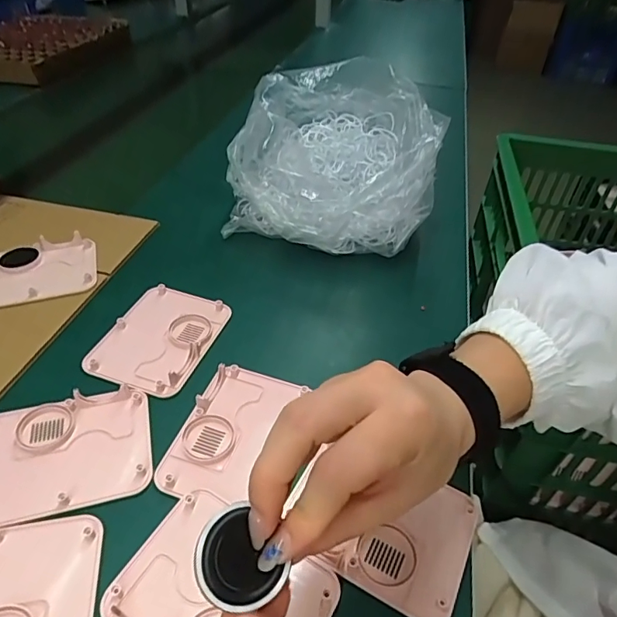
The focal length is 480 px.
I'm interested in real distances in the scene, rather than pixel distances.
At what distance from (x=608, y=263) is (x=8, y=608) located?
0.436 m

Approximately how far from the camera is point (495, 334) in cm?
29.8

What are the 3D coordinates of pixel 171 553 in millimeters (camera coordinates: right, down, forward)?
(-91, 162, 318)

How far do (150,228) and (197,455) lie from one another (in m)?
0.327

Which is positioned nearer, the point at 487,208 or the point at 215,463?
the point at 215,463

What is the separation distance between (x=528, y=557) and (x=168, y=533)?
0.326m

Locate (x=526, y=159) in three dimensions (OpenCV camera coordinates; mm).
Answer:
(317, -217, 692)

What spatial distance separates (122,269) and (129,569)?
327mm

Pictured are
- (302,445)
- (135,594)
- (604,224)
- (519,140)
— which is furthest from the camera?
(604,224)

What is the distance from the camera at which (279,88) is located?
2.036 feet

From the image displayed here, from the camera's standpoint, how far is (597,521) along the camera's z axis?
0.488m

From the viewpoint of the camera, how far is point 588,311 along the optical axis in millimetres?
279

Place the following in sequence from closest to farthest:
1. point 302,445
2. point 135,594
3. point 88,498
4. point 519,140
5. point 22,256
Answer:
point 302,445
point 135,594
point 88,498
point 22,256
point 519,140

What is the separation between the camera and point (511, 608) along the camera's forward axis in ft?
1.388

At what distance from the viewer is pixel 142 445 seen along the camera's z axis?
378 millimetres

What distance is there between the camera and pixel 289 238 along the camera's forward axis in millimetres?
528

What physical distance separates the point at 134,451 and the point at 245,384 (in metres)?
0.105

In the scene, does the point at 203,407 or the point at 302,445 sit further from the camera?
the point at 203,407

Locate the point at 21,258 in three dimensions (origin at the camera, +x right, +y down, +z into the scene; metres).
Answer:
(-0.315, -0.055, 0.526)

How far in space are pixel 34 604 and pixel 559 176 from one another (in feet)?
2.538

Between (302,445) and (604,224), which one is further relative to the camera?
(604,224)

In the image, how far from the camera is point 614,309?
303 millimetres

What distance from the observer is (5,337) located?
44.9 cm
